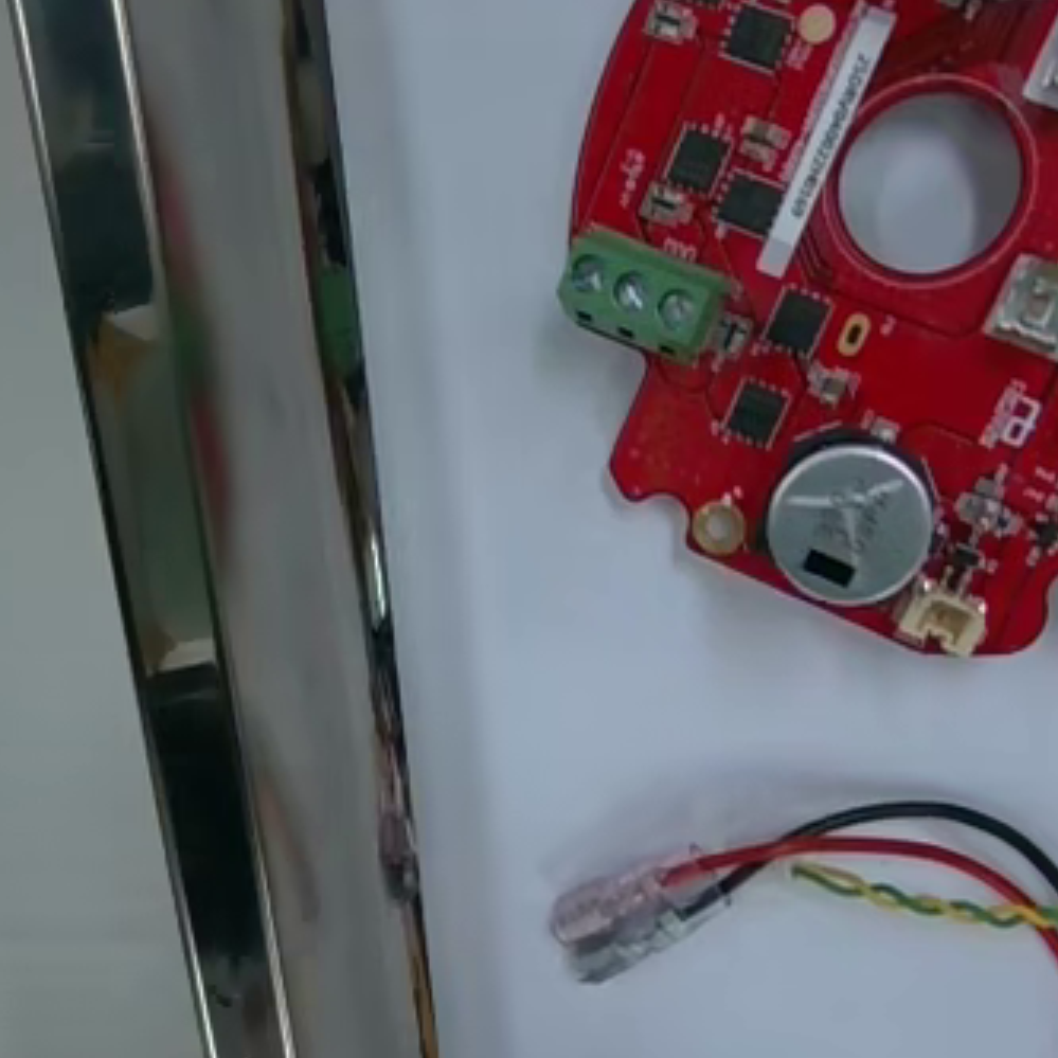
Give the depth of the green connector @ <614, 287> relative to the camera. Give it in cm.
12.8 cm

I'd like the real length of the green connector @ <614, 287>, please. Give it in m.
0.016 m

